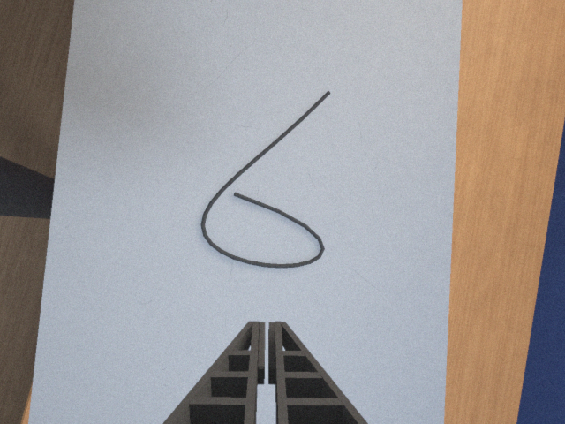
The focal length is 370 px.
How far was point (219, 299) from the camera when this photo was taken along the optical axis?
376mm

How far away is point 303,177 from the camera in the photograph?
40.8cm

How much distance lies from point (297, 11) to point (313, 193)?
204mm

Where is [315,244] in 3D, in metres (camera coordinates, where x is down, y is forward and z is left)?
(0.035, 0.409, -0.036)

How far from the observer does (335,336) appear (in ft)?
1.352

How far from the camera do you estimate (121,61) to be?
1.171 ft

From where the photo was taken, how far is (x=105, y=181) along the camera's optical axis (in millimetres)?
348

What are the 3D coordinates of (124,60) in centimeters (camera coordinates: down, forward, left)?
(-14.9, 35.8, 15.6)

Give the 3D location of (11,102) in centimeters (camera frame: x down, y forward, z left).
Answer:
(-31.6, 103.6, 78.3)

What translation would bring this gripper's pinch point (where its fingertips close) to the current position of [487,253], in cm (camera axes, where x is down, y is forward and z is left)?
(1.6, 36.3, -26.3)

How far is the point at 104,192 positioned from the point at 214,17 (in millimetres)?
214

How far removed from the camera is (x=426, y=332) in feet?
1.464

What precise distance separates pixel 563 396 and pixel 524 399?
65mm

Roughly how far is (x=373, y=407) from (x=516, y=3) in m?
0.548

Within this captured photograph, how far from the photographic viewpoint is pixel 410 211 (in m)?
0.446

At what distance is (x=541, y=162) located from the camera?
1.669 ft

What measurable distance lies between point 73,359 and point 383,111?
0.417 metres

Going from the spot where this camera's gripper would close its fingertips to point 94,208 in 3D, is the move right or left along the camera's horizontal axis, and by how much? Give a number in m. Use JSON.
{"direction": "left", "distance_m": 0.174}

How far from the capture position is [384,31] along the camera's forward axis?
0.446 metres

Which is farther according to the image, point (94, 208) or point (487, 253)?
point (487, 253)

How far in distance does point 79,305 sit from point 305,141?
0.918 ft
